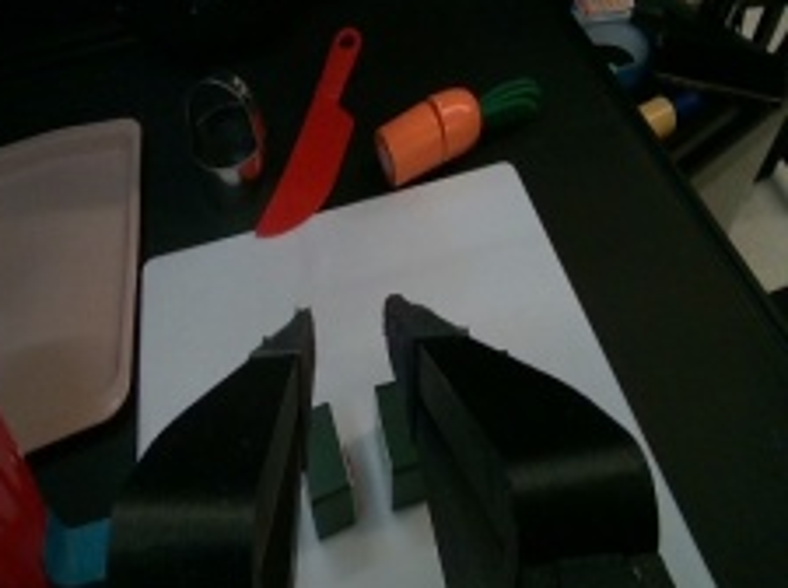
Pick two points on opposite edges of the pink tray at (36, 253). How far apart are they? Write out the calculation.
Physical span ≈ 20.0 cm
Opposite edges: (29, 141), (29, 449)
Apparent span = 449 - 141 = 308 px
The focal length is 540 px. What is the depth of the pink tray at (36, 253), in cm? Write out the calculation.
Distance = focal length * physical span / apparent span = 540 * 20.0 / 308 = 35.1 cm
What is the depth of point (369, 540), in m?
0.258
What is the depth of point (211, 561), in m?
0.069
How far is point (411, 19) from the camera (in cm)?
46.3
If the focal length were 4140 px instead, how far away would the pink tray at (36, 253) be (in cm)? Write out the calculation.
Distance = focal length * physical span / apparent span = 4140 * 20.0 / 308 = 268.8 cm
